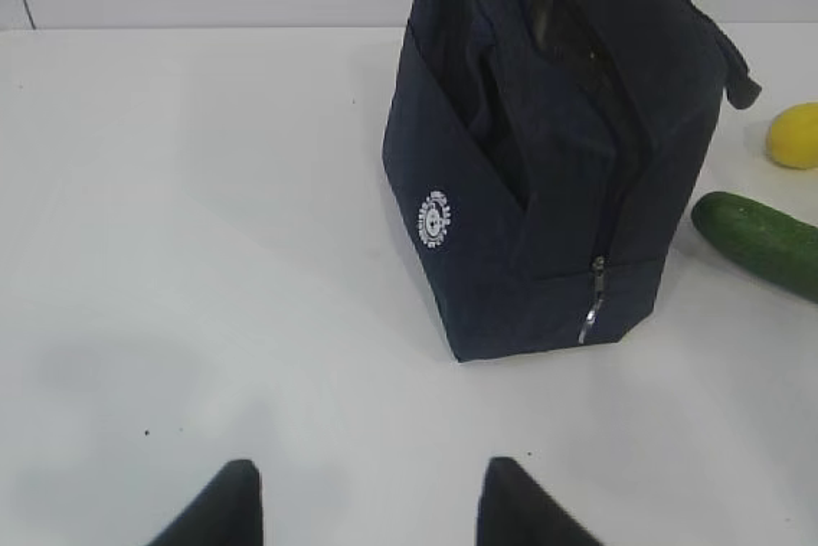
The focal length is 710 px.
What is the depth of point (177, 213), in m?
0.459
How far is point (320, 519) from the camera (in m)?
0.335
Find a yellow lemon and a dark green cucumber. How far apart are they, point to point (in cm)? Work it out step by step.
Yellow lemon: at (794, 130), depth ≈ 50.2 cm
Dark green cucumber: at (765, 241), depth ≈ 43.4 cm
Gap in the image plane ≈ 10.4 cm
Depth gap = 50.2 - 43.4 = 6.8 cm
Straight-line distance = √(gap in the image plane² + depth gap²) = √(10.4² + 6.8²) = 12.4 cm
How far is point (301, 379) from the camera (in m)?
0.383
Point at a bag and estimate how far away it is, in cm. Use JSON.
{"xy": [550, 128], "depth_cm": 31.3}
